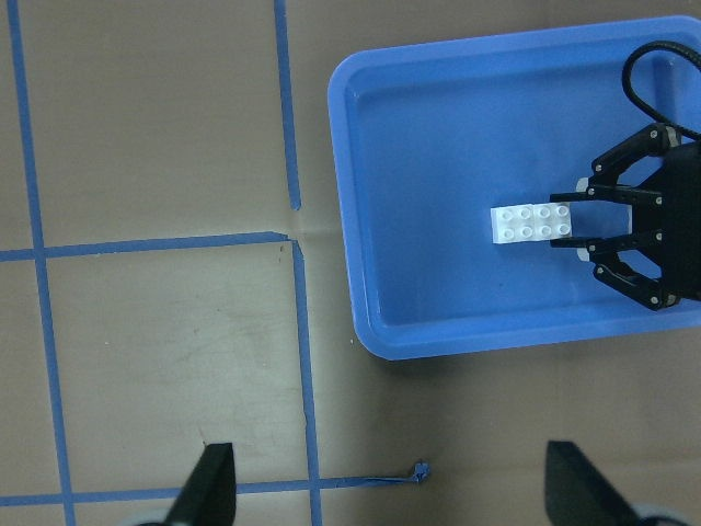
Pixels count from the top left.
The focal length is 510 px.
Measured in 3D, the distance from the tray located at (438, 164) to the blocks located at (531, 223) is 0.097m.
The straight-line distance between the spot at pixel (370, 182) and the spot at pixel (615, 25) is 0.241m.
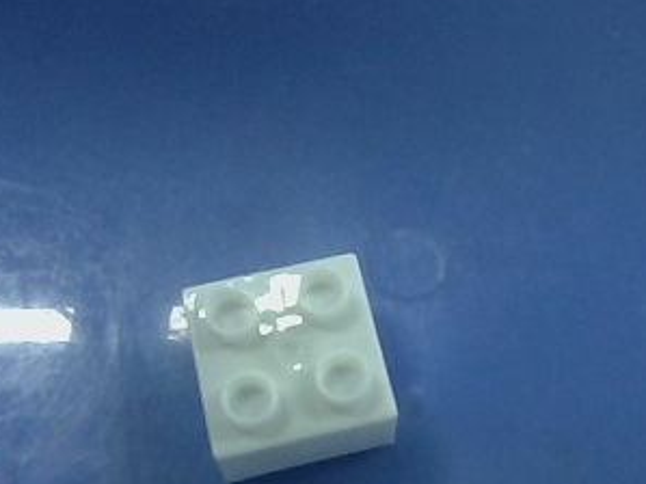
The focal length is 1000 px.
Measured in 3D, the distance from the spot at pixel (439, 189) to the loose block located at (290, 361) is 0.057m.
The straight-line distance between the spot at pixel (122, 160) and the spot at pixel (115, 323) is 0.036m.
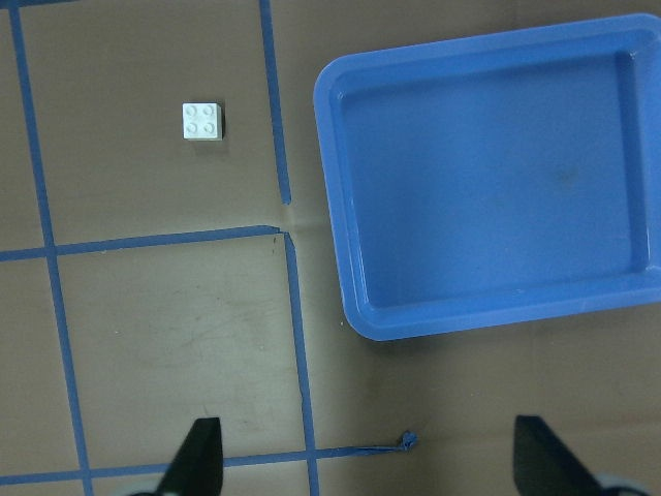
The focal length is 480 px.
Measured in 3D, the distance from the tray located at (328, 166) to the spot at pixel (331, 228) is 0.067m.
The straight-line distance between the spot at pixel (501, 79) and the spot at pixel (307, 410) is 0.384m.
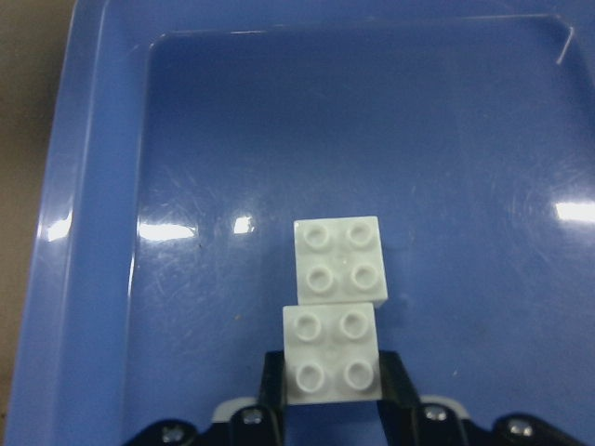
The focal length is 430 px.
Measured in 3D, the distance from the shallow glossy blue plastic tray located at (78, 213) to the spot at pixel (310, 162) is 0.098m.
The straight-line distance between the spot at pixel (457, 135) and the spot at pixel (54, 145) is 0.173m.
